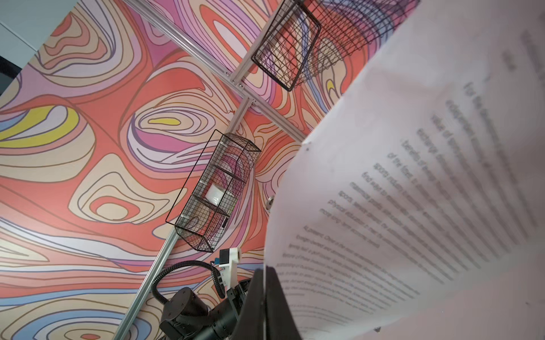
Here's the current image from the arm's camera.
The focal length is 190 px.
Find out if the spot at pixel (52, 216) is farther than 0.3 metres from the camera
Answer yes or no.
yes

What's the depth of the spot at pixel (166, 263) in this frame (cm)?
Estimated at 68.3 centimetres.

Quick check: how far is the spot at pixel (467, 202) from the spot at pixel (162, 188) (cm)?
73.8 centimetres or so.

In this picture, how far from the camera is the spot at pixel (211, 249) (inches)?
The spot at pixel (211, 249) sits about 29.2 inches away.

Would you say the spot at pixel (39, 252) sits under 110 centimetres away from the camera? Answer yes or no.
yes

